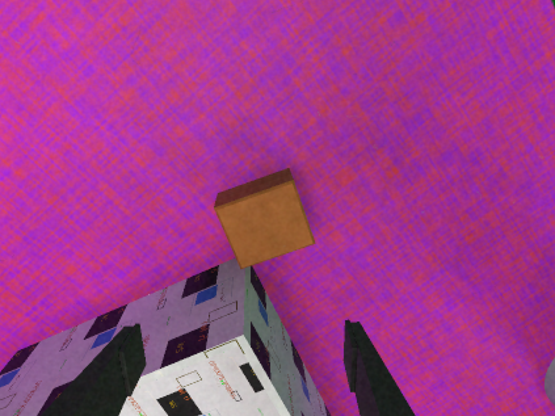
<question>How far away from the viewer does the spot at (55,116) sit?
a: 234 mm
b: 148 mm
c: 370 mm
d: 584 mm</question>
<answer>a: 234 mm</answer>
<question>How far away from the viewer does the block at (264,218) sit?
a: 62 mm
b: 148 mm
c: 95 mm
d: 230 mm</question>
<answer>d: 230 mm</answer>
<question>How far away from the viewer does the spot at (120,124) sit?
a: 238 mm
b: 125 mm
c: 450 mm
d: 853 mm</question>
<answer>a: 238 mm</answer>
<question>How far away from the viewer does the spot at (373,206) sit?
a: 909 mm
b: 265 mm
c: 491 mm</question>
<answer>b: 265 mm</answer>
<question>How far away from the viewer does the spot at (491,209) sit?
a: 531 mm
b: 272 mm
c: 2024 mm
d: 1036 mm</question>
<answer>b: 272 mm</answer>
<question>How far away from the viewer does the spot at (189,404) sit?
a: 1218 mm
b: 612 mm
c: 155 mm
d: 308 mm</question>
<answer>d: 308 mm</answer>
